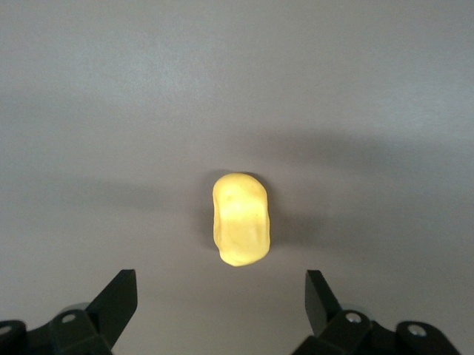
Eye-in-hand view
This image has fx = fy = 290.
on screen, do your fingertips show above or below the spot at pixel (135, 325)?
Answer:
above
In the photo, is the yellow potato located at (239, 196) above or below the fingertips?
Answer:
above
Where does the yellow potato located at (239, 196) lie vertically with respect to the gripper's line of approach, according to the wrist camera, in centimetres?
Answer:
up by 4.0 centimetres
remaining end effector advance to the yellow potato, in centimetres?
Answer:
around 9.8 centimetres
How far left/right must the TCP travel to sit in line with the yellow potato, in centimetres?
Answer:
right by 1.0 centimetres
